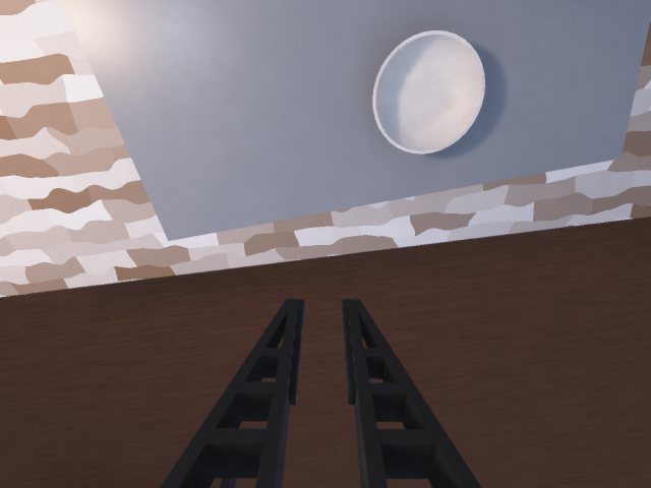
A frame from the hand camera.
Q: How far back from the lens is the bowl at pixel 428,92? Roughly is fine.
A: 13 inches
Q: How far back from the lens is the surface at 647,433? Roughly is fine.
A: 72 inches
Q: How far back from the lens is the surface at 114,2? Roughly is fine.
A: 12 inches
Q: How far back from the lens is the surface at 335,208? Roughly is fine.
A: 15 inches
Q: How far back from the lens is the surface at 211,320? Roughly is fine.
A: 56 inches
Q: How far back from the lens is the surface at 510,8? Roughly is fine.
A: 12 inches
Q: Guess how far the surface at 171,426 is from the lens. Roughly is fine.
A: 68 inches
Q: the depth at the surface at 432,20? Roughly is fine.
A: 12 inches
